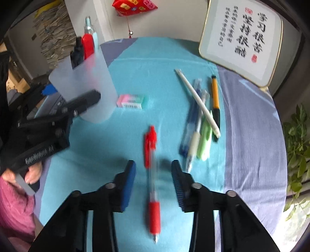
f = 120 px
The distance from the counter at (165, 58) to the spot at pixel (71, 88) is 21.8 cm.
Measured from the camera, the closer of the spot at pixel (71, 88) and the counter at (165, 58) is the spot at pixel (71, 88).
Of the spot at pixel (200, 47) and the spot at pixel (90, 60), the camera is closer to the spot at pixel (90, 60).
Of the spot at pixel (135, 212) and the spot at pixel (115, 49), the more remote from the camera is the spot at pixel (115, 49).
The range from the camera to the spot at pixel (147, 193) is 11.8 cm.
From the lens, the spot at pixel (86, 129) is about 16.4 cm away.
